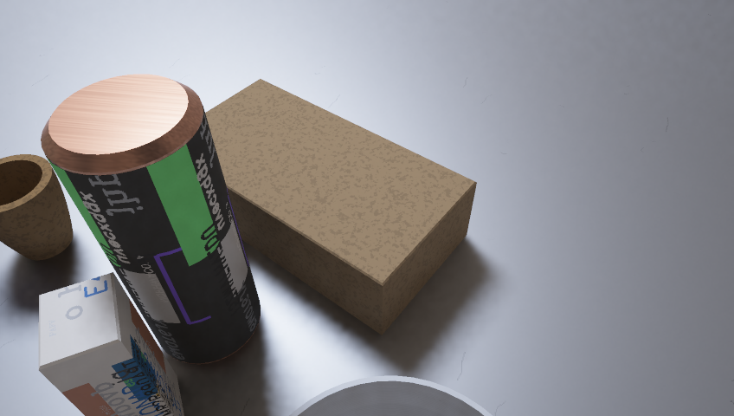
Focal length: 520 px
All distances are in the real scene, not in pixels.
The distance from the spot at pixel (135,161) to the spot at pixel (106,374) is 8 cm.
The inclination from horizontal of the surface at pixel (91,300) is 0 degrees.
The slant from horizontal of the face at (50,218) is 81 degrees.
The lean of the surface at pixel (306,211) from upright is 90 degrees.
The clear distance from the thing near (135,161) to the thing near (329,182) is 2 cm.
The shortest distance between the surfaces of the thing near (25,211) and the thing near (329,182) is 6 cm.
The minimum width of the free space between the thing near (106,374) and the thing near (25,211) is 10 cm.
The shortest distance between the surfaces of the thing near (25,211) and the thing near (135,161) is 7 cm.
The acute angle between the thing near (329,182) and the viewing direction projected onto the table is 51 degrees.
